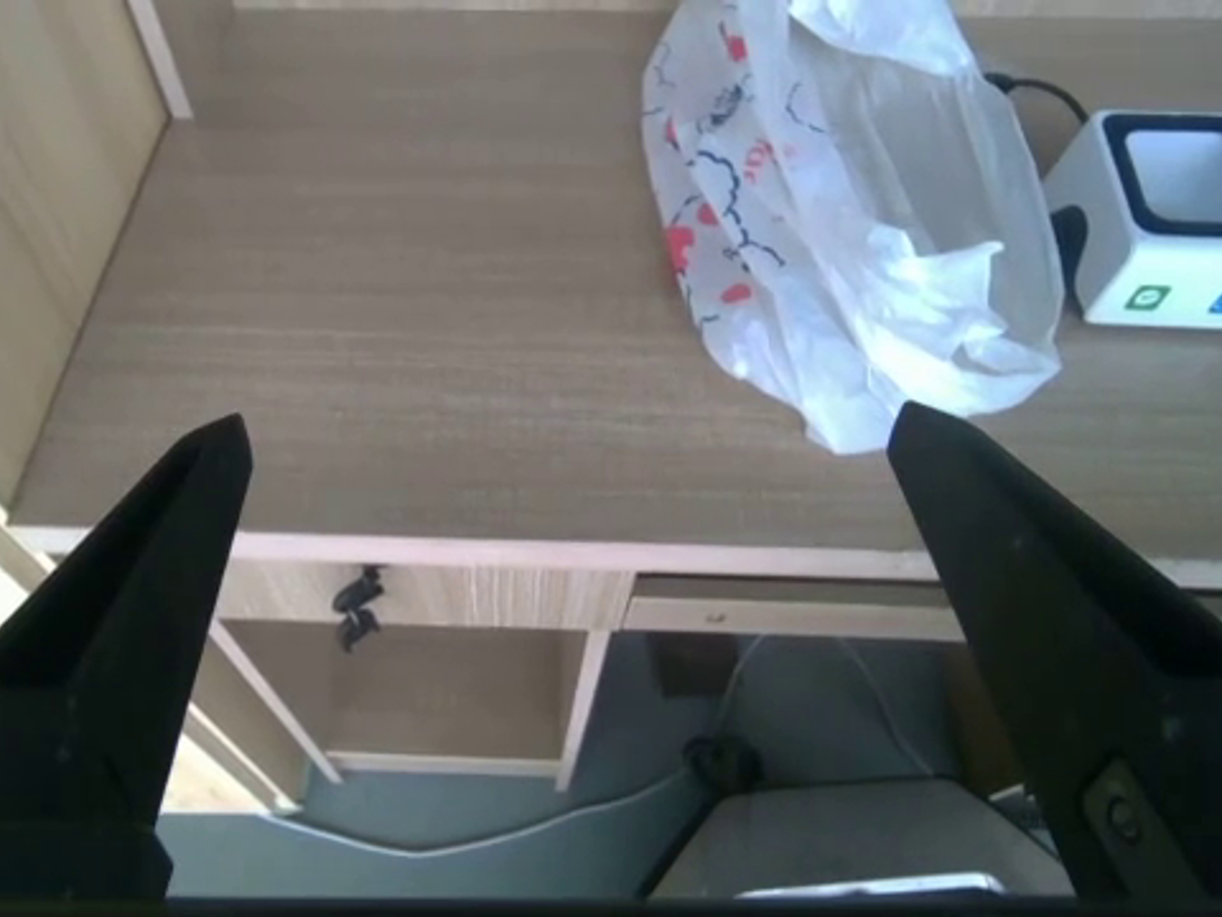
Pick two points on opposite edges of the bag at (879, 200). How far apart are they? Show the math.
True span ≈ 21.3 cm
Edge pixels: (670, 253), (1031, 162)
Apparent span = √((1031 - 670)² + (253 - 162)²) = 372 px
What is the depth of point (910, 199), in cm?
50.9
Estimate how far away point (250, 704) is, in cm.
77.2
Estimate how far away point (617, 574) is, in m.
0.452
